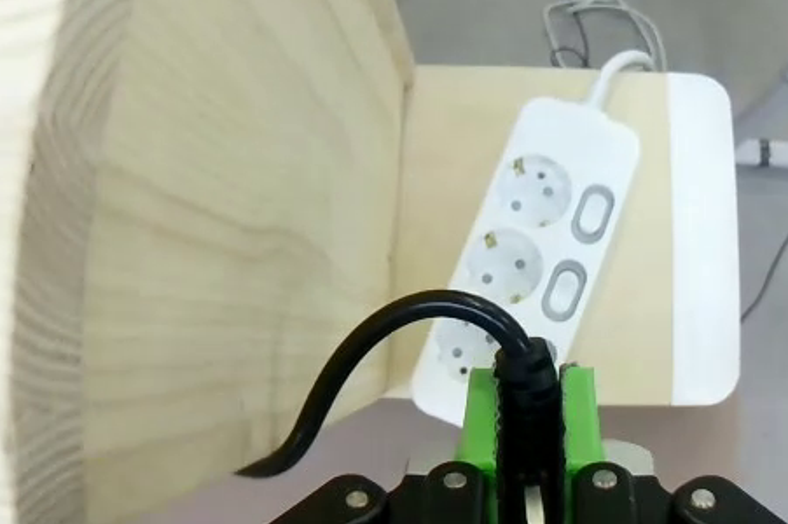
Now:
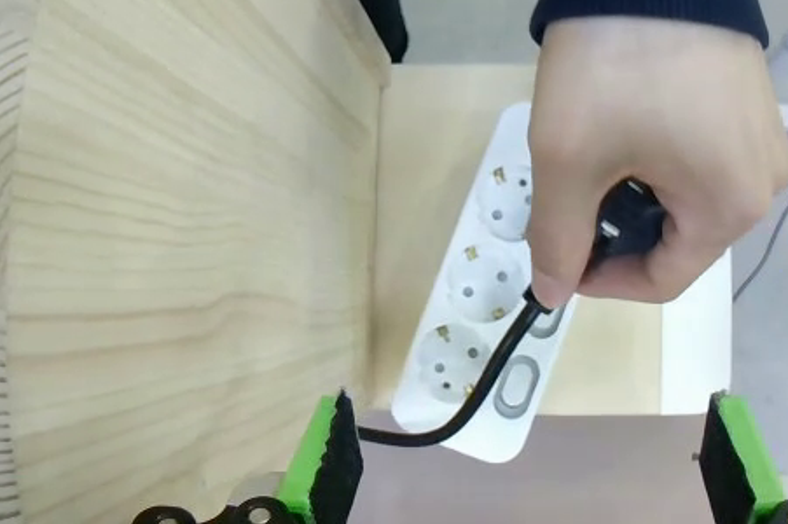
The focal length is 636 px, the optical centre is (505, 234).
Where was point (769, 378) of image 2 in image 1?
[766, 411]
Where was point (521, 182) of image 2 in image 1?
[539, 175]
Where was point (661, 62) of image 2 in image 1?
moved
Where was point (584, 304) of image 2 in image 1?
[598, 295]
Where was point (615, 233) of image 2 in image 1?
moved
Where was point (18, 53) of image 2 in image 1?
out of view
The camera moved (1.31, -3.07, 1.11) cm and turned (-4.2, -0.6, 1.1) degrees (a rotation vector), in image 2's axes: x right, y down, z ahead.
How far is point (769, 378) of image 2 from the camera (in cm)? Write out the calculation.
In image 1: (766, 411)
Lens distortion: too large to triangulate
Estimated depth: about 126.0 cm
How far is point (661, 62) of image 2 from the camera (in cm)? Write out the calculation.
In image 1: it moved, so can't triangulate
Estimated depth: about 15.8 cm
